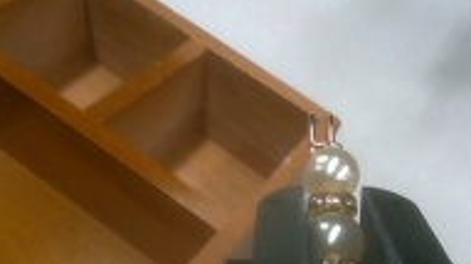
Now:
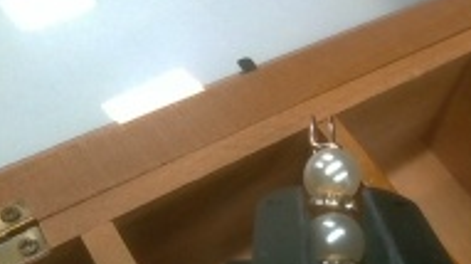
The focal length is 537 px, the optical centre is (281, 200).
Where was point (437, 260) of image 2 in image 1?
on the gripper
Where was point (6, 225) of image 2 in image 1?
out of view
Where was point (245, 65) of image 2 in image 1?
out of view
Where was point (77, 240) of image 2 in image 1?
out of view
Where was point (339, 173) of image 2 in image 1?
moved
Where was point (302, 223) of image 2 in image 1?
on the gripper
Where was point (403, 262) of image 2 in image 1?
on the gripper
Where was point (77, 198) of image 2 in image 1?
out of view
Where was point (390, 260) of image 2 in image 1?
on the gripper
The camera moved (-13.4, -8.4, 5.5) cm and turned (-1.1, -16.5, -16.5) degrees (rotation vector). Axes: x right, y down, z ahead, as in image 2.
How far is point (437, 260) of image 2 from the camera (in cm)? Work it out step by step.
Same point in image 1: it moves with the camera, so can't triangulate
Estimated depth ≈ 8.0 cm
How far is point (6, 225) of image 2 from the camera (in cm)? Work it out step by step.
Same point in image 1: out of view, so can't triangulate
Estimated depth ≈ 11.6 cm
